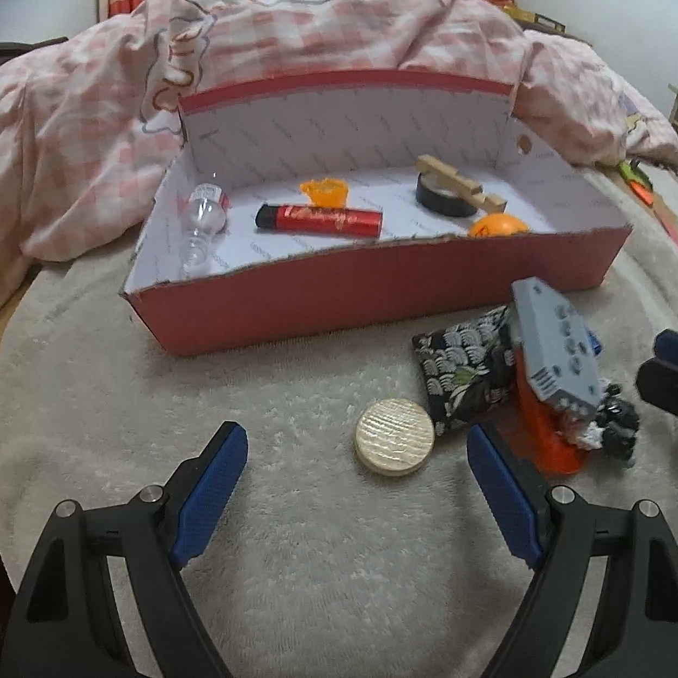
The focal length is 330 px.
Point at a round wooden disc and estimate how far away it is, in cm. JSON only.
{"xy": [395, 437], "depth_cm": 12.3}
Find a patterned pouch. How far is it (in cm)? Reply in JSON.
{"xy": [463, 368], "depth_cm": 12.2}
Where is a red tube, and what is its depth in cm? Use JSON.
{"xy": [319, 222], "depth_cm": 19.9}
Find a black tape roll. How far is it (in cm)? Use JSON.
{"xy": [444, 199], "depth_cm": 20.9}
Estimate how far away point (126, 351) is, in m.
0.157
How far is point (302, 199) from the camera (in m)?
0.231
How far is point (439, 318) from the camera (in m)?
0.169
